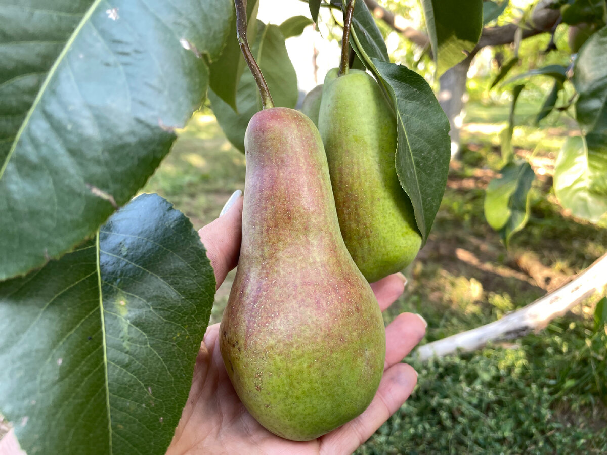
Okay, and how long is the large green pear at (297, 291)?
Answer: 14.8 centimeters
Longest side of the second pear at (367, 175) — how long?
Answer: 10.6 centimeters
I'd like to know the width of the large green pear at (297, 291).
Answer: 6.2 centimeters
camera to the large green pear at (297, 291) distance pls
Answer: 25.4 centimeters
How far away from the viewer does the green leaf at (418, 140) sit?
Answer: 27.9 centimeters
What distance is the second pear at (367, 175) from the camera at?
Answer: 28.8 centimeters
